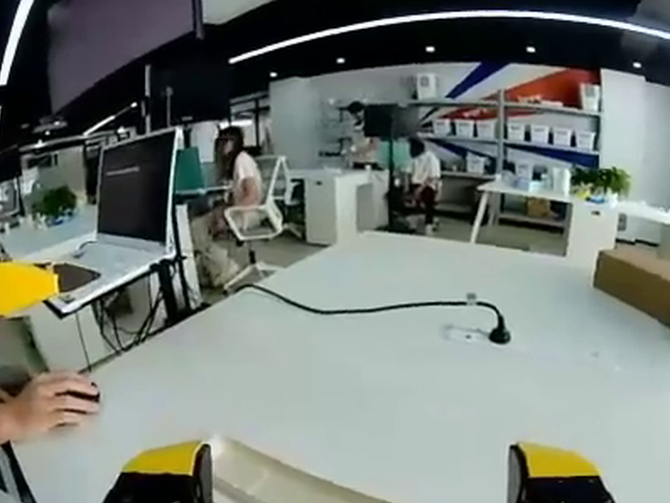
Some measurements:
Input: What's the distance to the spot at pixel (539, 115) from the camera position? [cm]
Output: 447.2
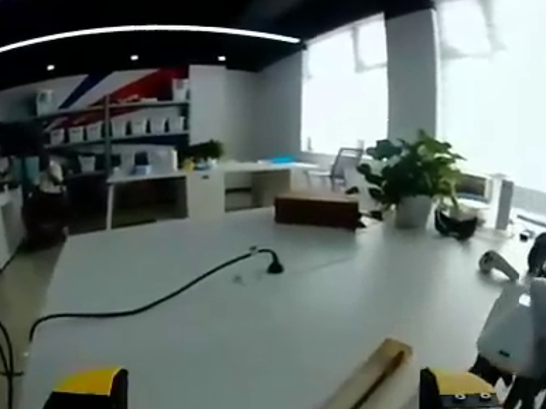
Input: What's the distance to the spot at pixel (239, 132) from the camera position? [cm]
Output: 583.1
